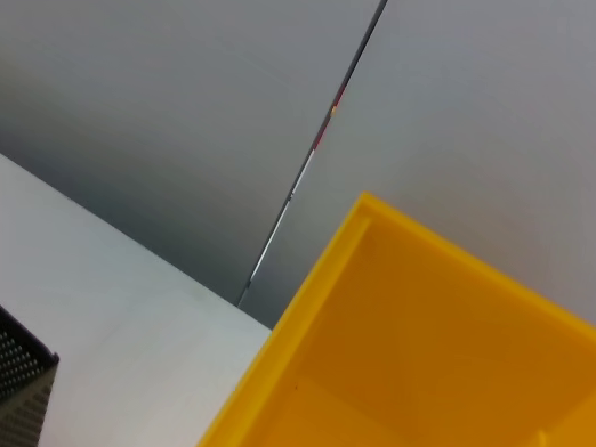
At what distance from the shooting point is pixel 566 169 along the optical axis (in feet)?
1.060

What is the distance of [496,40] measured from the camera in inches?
11.81

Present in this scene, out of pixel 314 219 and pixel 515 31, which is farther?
pixel 314 219

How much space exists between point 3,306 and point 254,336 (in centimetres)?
12.6

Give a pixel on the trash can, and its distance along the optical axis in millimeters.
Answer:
[423, 387], 336 millimeters

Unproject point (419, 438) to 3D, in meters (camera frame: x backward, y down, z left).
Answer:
(-0.353, 0.110, -0.062)

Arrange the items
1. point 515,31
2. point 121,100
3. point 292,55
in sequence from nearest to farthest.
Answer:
point 515,31
point 292,55
point 121,100

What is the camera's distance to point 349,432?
348 mm

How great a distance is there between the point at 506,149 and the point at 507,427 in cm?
13.2

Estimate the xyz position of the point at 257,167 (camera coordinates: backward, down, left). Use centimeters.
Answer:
(-38.5, -3.2, 2.3)

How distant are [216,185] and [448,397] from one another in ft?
0.563

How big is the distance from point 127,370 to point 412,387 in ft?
0.456

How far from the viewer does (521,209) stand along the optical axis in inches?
13.52

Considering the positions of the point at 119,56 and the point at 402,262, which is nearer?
the point at 402,262

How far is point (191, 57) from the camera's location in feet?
1.175

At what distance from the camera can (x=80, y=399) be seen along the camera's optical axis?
31.7 centimetres

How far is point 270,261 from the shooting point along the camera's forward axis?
426mm

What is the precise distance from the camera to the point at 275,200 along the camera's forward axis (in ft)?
1.300
